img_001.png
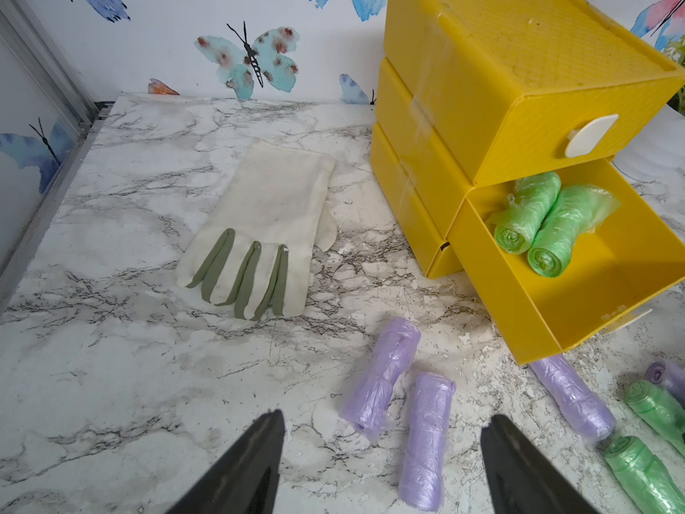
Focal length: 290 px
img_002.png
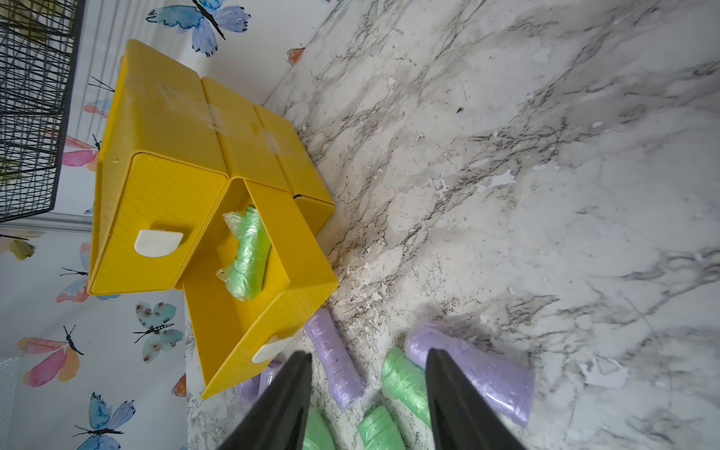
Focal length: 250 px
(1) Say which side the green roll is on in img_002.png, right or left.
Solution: Left
